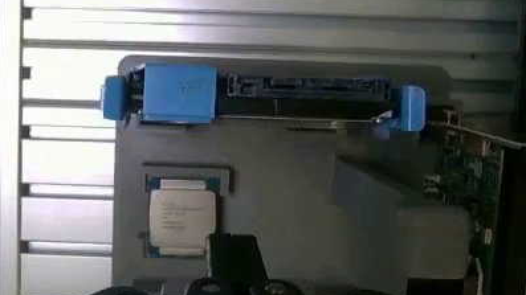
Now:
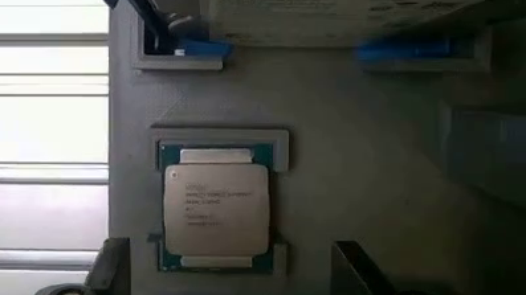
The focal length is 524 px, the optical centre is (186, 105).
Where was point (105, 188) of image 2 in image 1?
[111, 202]
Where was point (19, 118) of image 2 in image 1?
[55, 154]
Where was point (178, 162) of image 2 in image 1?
[159, 187]
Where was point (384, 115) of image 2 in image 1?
[292, 161]
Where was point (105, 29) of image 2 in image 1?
hidden
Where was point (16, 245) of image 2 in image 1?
[49, 238]
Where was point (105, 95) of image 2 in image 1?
[113, 141]
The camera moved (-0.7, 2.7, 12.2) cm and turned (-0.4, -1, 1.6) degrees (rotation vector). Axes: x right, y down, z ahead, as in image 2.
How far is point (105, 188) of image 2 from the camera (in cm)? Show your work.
In image 1: (111, 202)
Lens distortion: small
Corrected for the turn = (111, 202) rotated by (0.4, 1, -1.6) degrees = (123, 200)
Disparity in x = 123 − 105 = 18 px
Pixels from centre = 123 − 186 = -63 px
Depth = (focal length × move right − pixels from centre × move ahead) / disparity = (524 × (-0.7) − (-63) × 12.2) / 18 = (-366.8 − (-768.6)) / 18 = 401.8 / 18 = 22.3 cm
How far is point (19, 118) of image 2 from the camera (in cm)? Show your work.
In image 1: (55, 154)
Lens distortion: small
Corrected for the turn = (55, 154) rotated by (0.4, 1, -1.6) degrees = (66, 154)
Disparity in x = 66 − 19 = 47 px
Pixels from centre = 66 − 186 = -120 px
Depth = (focal length × move right − pixels from centre × move ahead) / disparity = (524 × (-0.7) − (-120) × 12.2) / 47 = (-366.8 − (-1464)) / 47 = 1097.2 / 47 = 23.3 cm
